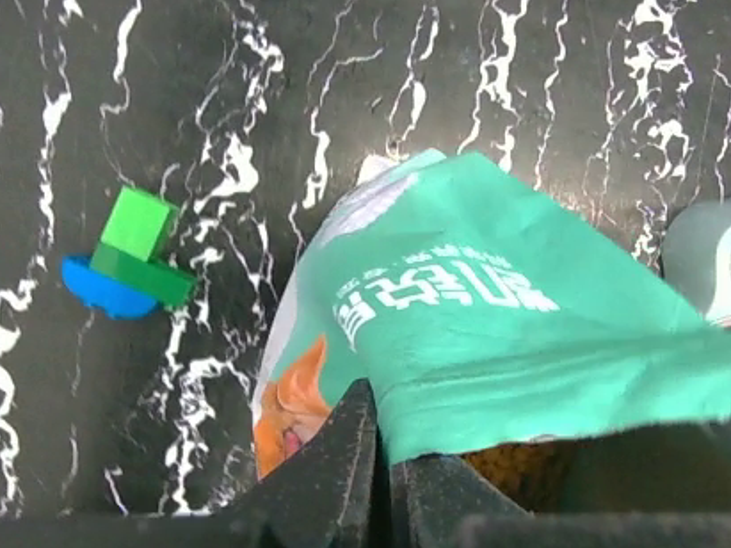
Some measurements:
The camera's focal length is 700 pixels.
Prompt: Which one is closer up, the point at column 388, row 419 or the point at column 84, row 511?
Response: point at column 388, row 419

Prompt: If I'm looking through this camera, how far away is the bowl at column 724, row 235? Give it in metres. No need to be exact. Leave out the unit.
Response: 0.45

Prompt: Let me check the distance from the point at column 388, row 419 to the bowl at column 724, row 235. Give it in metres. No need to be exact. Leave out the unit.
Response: 0.41

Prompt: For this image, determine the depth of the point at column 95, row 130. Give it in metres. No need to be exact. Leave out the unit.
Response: 0.48

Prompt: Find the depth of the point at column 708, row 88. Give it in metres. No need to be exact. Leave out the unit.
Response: 0.49

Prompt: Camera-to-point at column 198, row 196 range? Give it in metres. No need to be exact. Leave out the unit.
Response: 0.48

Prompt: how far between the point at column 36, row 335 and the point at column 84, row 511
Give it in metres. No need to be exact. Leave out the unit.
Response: 0.13

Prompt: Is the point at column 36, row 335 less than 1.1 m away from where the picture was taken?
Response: Yep.

